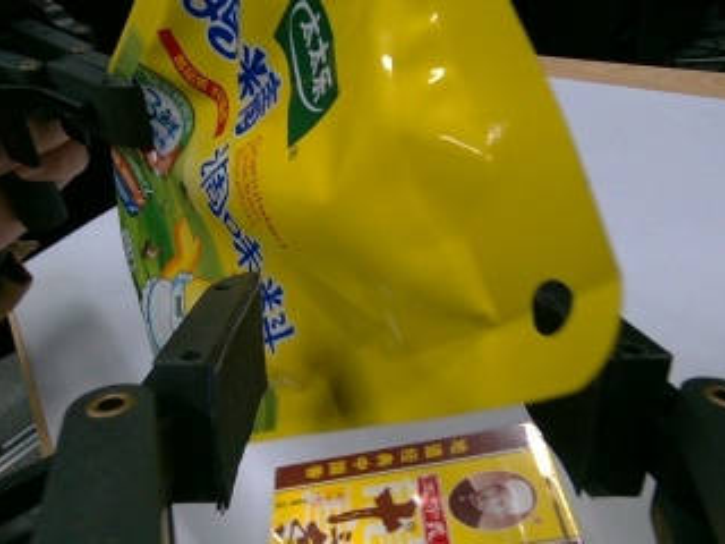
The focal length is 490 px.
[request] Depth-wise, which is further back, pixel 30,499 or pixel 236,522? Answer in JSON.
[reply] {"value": "pixel 236,522"}
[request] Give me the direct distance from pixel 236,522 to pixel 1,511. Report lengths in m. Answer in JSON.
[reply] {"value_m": 0.200}
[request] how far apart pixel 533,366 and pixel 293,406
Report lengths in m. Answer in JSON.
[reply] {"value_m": 0.071}
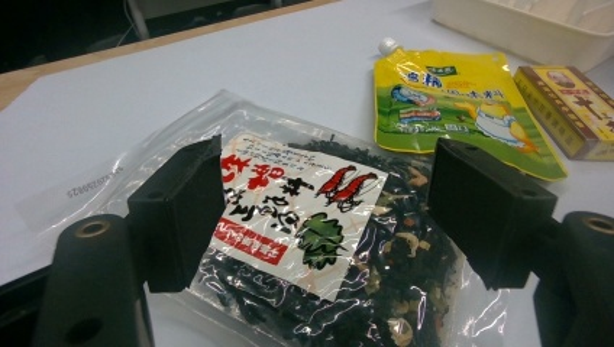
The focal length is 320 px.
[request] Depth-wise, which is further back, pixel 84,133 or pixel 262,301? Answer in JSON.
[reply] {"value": "pixel 84,133"}
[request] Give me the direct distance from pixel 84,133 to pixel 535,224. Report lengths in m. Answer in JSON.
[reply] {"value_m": 0.325}
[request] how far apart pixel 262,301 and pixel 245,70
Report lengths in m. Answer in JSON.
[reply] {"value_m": 0.277}
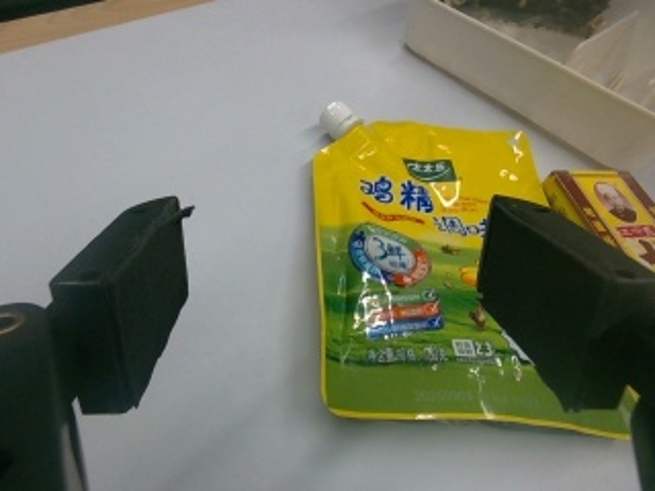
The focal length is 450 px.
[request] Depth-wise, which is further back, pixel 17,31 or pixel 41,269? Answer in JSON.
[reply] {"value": "pixel 17,31"}
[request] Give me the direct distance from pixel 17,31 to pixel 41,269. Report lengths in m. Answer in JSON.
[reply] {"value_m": 0.231}
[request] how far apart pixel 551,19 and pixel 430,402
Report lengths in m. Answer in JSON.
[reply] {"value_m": 0.355}
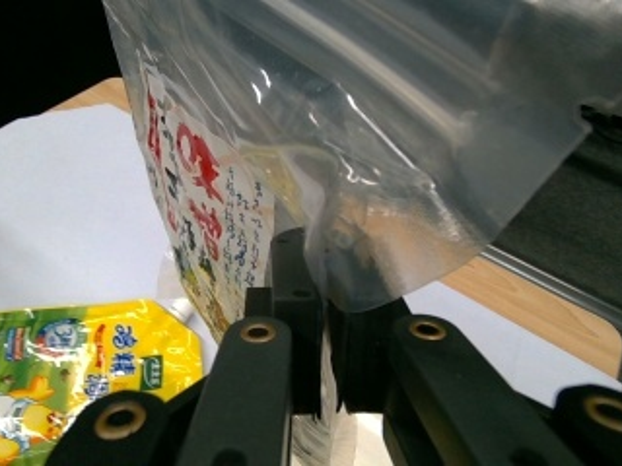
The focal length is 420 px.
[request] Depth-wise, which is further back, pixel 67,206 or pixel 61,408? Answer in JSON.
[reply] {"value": "pixel 67,206"}
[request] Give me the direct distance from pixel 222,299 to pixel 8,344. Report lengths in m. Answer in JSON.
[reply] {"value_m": 0.300}
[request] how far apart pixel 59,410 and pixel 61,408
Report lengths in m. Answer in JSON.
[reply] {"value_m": 0.002}
